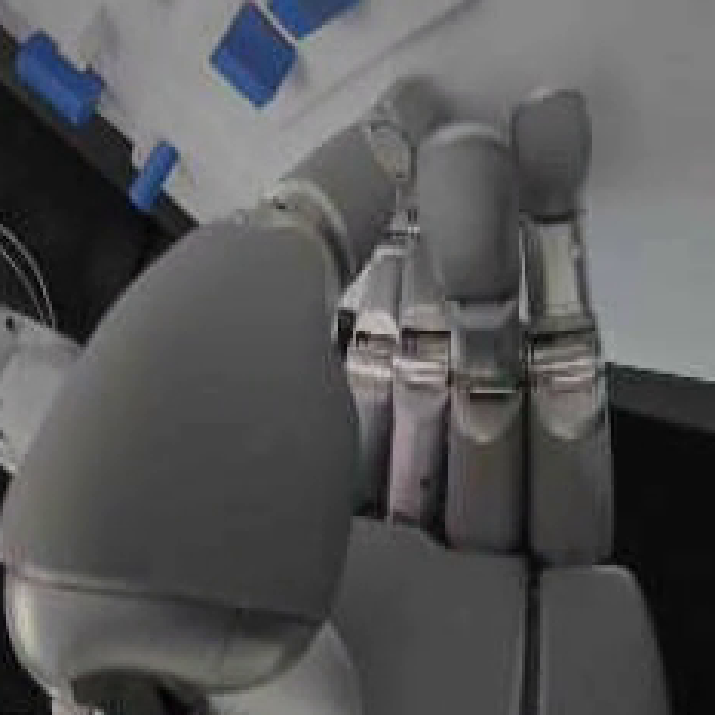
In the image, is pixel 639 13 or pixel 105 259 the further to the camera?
pixel 105 259

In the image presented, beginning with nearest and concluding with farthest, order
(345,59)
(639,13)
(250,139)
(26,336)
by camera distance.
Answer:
1. (639,13)
2. (345,59)
3. (250,139)
4. (26,336)

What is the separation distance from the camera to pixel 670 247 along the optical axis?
116 mm

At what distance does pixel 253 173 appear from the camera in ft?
0.698

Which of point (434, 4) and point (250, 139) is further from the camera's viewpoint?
point (250, 139)

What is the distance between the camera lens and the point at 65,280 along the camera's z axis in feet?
3.051

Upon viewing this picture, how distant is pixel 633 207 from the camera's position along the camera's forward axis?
0.365ft

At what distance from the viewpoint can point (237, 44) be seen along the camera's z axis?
9.9cm

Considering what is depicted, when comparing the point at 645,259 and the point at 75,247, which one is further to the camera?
the point at 75,247

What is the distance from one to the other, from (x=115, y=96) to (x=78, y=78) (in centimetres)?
3.0

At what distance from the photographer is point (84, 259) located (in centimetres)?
94.2

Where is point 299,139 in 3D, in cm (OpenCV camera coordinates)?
(-2.5, -7.5, 16.6)

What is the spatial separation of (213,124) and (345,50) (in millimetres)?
112

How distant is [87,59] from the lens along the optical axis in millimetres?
173

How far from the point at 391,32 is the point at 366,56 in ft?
0.042

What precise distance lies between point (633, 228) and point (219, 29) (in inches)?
6.06

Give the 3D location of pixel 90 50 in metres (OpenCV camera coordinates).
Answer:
(-0.145, -0.131, 0.168)

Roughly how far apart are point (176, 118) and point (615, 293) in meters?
0.227

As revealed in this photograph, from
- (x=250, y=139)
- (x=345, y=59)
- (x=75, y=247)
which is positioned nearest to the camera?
(x=345, y=59)

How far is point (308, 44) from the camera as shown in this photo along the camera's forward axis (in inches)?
4.13

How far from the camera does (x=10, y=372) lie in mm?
295

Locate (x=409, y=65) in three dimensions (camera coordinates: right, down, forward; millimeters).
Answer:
(16, -66, 106)
